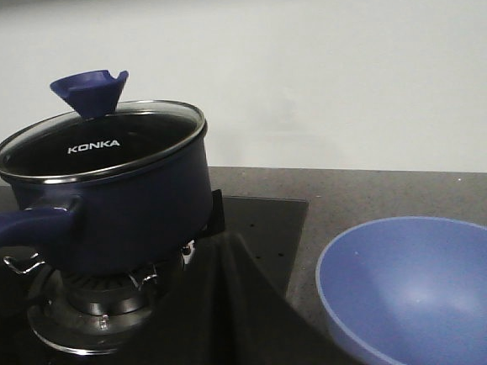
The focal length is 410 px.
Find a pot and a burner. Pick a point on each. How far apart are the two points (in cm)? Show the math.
Pot: at (106, 177), depth ≈ 26.2 cm
Burner: at (87, 314), depth ≈ 34.1 cm
Difference in the image plane ≈ 12.2 cm
Depth difference = 34.1 − 26.2 = 7.9 cm
Total distance = √(difference in the image plane² + depth difference²) = √(12.2² + 7.9²) = 14.5 cm
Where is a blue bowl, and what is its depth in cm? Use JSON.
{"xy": [401, 281], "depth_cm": 33.0}
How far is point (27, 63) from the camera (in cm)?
64.0
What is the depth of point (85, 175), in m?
0.263
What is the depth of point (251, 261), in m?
0.096
